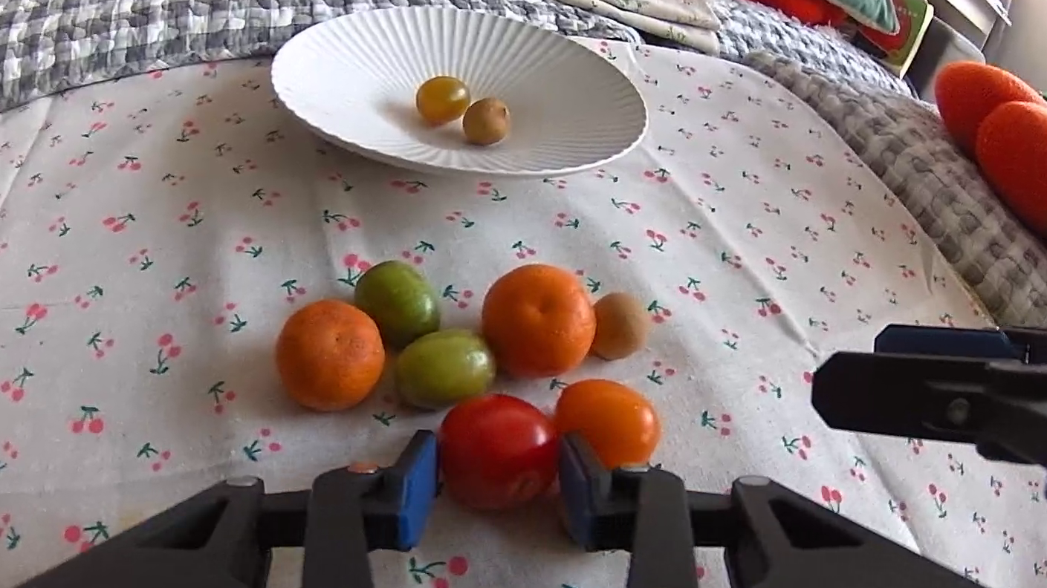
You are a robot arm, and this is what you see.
If the camera fired its flash, would the yellow-green tomato located at (446, 366) catch more of that light than the brown round fruit located at (488, 118)?
yes
After rotating the image 180 degrees, would the brown round fruit located at (488, 118) be shown higher than the yellow-green tomato located at (446, 366)?
no
Suppose the brown round fruit located at (488, 118) and the yellow-green tomato located at (446, 366) were shifted, keeping their distances from the camera, so it looked straight through both. Which would be in front, the brown round fruit located at (488, 118) or the yellow-green tomato located at (446, 366)?
the yellow-green tomato
